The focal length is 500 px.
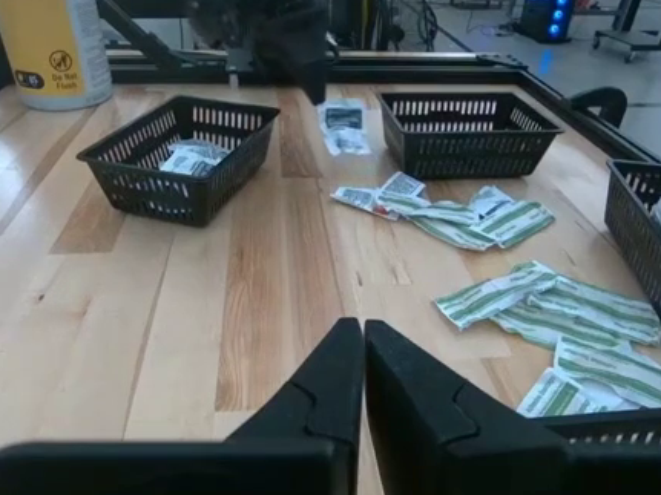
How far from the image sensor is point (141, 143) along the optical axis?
44.6 centimetres

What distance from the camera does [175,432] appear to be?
23.6 cm

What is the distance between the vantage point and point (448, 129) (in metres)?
0.562

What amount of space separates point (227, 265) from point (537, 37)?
14.052 ft

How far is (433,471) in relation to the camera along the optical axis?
61 millimetres

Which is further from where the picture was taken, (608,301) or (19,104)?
(19,104)

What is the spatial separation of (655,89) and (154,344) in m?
3.760

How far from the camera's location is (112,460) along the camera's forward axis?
33 millimetres

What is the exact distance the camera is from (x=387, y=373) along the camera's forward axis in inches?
3.16

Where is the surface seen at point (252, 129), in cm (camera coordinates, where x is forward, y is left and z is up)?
(48.3, 7.7, 11.6)

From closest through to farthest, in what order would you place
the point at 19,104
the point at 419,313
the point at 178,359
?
1. the point at 178,359
2. the point at 419,313
3. the point at 19,104

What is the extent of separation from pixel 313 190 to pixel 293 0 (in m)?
0.160

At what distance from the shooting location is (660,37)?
3.705 meters

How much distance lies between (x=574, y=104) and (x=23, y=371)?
638 mm

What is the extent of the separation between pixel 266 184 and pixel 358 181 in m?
0.089

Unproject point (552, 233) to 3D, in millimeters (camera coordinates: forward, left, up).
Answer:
(414, -185, 11)

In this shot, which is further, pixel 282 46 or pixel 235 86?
pixel 235 86

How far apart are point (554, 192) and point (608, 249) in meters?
0.096

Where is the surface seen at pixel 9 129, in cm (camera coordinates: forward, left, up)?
(54.9, 36.5, 13.4)

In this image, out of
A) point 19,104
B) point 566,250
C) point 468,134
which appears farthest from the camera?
point 19,104

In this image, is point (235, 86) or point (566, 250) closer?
point (566, 250)

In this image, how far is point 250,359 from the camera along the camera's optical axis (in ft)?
0.927

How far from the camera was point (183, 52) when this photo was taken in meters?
0.735
